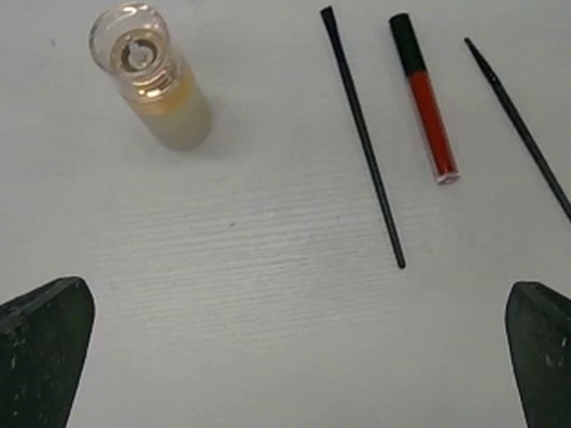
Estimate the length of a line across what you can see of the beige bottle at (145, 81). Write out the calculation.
Actual size ≈ 3.2 cm
Opposite edges: (122, 94), (184, 61)
Size in the image = sqrt((184 - 122)^2 + (94 - 61)^2) = 70 px
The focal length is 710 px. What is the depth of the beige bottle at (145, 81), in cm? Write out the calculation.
Distance = focal length * actual size / size in the image = 710 * 3.2 / 70 = 32.5 cm
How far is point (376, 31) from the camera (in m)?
0.42
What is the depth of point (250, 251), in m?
0.40
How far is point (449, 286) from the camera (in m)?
0.40
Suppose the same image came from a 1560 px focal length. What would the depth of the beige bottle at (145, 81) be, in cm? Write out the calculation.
Distance = focal length * actual size / size in the image = 1560 * 3.2 / 70 = 71.3 cm
